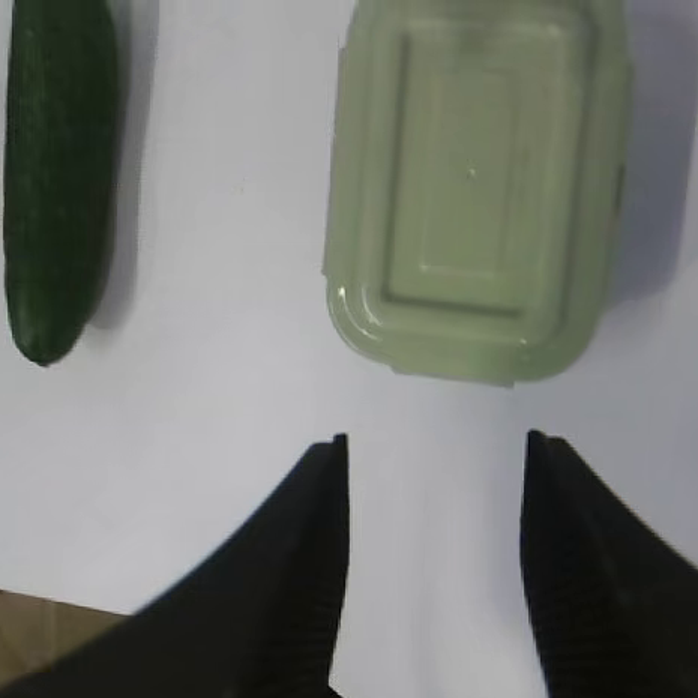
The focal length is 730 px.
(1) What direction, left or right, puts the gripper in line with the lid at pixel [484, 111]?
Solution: right
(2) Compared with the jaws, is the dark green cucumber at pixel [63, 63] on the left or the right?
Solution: left
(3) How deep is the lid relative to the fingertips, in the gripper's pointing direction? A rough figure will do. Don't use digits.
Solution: sixteen centimetres
